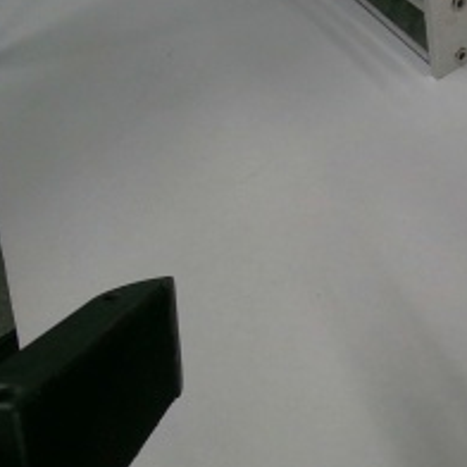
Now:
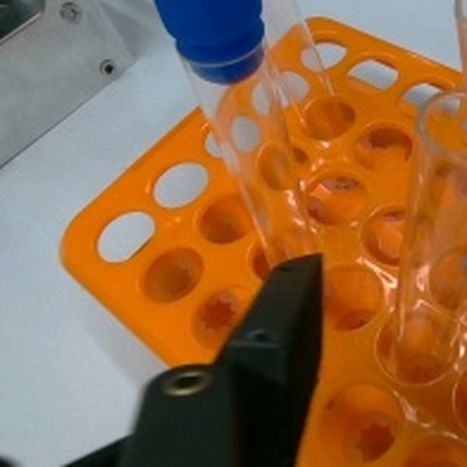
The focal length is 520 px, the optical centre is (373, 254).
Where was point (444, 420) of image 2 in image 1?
out of view
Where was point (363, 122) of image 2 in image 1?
out of view
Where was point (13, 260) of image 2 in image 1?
out of view
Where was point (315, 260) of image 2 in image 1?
on the gripper
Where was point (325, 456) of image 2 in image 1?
out of view
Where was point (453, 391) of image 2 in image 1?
out of view
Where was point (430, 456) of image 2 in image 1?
out of view
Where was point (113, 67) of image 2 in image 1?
out of view
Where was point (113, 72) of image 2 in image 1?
out of view
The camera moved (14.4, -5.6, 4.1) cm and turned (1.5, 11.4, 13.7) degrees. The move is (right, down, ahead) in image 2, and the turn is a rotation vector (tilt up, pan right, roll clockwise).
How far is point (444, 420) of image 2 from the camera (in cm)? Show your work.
Same point in image 1: out of view, so can't triangulate
Estimated depth ≈ 11.5 cm
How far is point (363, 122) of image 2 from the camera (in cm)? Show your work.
Same point in image 1: out of view, so can't triangulate
Estimated depth ≈ 16.1 cm
